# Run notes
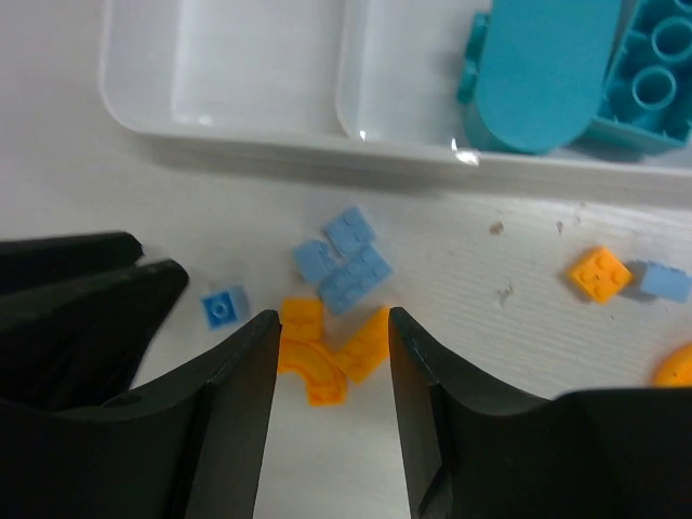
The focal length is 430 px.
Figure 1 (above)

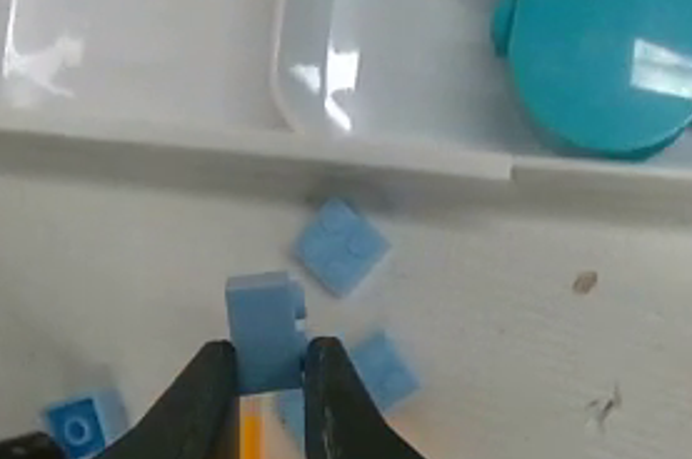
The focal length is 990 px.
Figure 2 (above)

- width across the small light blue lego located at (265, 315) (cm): 1
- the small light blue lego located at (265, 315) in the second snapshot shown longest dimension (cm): 2
